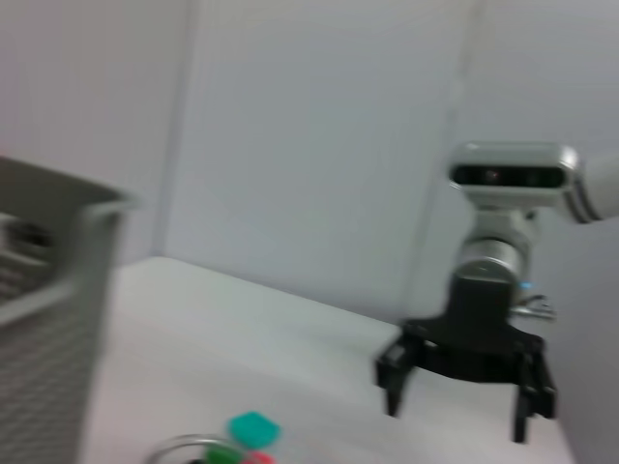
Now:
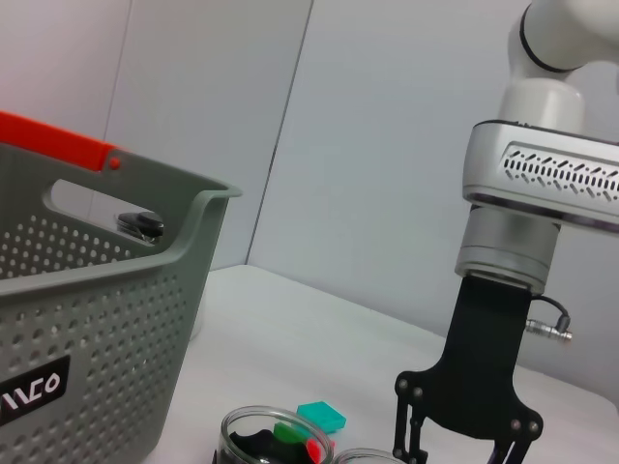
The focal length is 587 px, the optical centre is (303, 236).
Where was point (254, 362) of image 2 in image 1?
[177, 368]
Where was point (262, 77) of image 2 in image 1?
[151, 54]
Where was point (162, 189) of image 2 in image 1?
[43, 202]
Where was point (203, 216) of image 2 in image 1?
[92, 236]
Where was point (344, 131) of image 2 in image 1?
[247, 107]
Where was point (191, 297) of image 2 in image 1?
[91, 327]
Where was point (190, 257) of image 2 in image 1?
[82, 285]
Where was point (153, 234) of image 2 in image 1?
[42, 247]
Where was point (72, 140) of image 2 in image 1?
out of view
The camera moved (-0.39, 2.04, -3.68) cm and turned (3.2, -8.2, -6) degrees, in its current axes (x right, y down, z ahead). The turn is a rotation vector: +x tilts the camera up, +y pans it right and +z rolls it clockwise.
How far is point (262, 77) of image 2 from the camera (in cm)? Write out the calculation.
Same point in image 1: (151, 54)
Lens distortion: small
With the camera's turn undone = (151, 54) rotated by (-3.2, 8.2, 6) degrees = (257, 83)
Disparity in y = 83 − 77 = 6 px, too small to triangulate
Estimated depth ≈ 86.8 cm
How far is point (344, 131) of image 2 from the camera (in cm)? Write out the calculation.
Same point in image 1: (247, 107)
Lens distortion: small
With the camera's turn undone = (247, 107) rotated by (-3.2, 8.2, 6) degrees = (343, 140)
Disparity in y = 140 − 131 = 9 px, too small to triangulate
Estimated depth ≈ 93.6 cm
